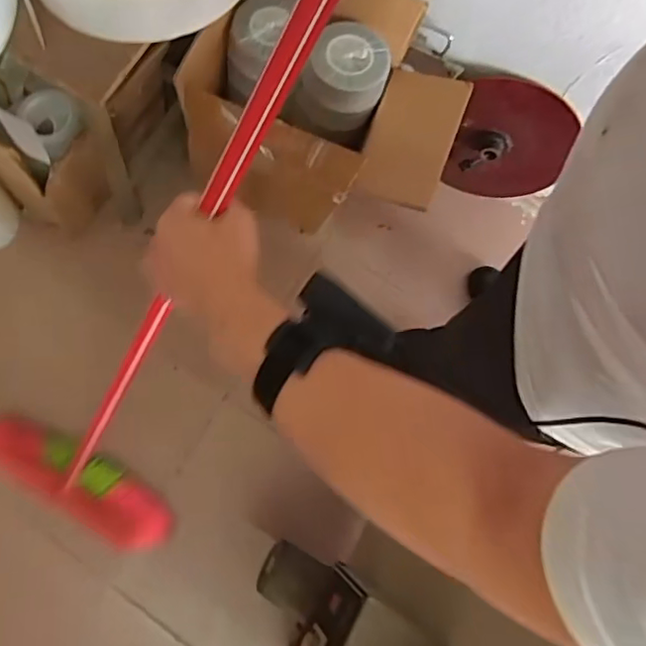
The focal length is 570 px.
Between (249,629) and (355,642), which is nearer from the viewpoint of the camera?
(355,642)

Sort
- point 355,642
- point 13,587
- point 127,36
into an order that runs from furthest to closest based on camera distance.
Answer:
point 13,587
point 355,642
point 127,36

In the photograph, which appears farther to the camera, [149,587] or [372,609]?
[149,587]

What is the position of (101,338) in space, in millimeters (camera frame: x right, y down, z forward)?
(-475, 31, 1173)

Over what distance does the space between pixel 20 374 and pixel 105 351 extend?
178mm

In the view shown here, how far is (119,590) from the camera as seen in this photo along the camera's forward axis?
111.0 centimetres

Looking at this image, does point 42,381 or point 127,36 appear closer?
point 127,36

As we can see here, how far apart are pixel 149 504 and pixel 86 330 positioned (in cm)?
36.8

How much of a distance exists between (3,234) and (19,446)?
0.404 metres

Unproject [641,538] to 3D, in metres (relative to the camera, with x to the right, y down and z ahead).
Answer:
(0.109, 0.073, 0.249)

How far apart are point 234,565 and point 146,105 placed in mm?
906

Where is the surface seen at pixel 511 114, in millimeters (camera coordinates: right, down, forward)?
(356, -415, 1159)

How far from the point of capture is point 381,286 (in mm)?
1303

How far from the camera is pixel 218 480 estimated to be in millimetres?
1171

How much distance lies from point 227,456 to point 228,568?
197mm

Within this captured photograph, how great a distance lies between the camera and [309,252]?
4.139 ft

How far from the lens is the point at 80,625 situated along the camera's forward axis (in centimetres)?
108.4

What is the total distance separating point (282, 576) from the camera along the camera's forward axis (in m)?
0.960

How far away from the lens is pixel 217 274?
415 millimetres

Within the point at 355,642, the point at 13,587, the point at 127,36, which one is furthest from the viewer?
the point at 13,587

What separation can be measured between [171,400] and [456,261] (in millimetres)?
679

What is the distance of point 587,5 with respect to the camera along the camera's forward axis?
0.925 metres

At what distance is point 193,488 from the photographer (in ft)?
3.786
